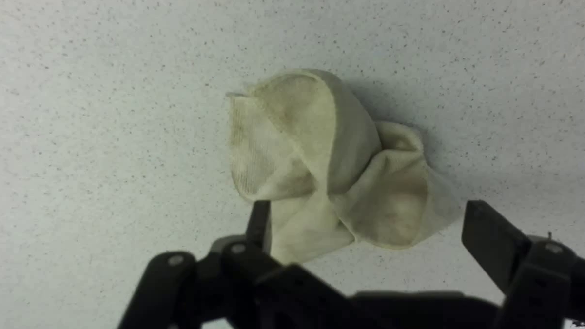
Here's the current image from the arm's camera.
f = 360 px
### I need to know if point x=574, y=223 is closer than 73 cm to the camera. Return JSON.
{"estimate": true}

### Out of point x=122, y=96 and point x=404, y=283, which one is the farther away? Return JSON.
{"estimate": "point x=404, y=283"}

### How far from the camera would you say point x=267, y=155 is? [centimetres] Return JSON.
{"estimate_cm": 28.4}

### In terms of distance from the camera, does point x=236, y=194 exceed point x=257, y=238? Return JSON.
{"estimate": true}

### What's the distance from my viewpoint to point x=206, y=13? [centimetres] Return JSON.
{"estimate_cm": 25.5}

